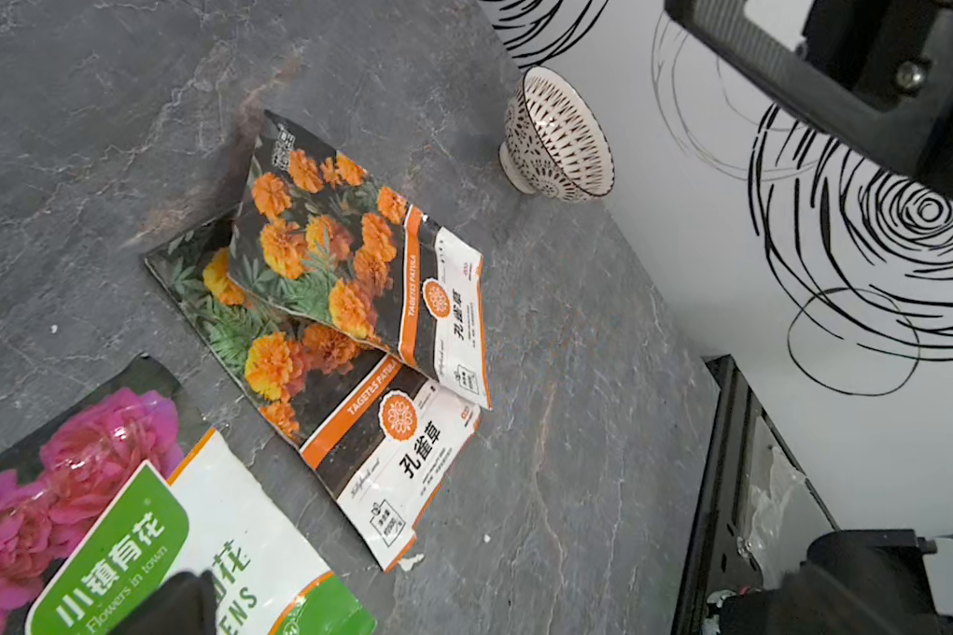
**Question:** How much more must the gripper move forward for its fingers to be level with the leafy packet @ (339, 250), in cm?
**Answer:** Still 23.4 centimeters.

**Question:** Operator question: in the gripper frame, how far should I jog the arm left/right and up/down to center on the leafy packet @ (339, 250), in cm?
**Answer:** Move the gripper 8.2 centimeters to the left and 7.3 centimeters down.

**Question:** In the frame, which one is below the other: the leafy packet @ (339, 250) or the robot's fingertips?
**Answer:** The robot's fingertips appear below the leafy packet @ (339, 250) in the frame.

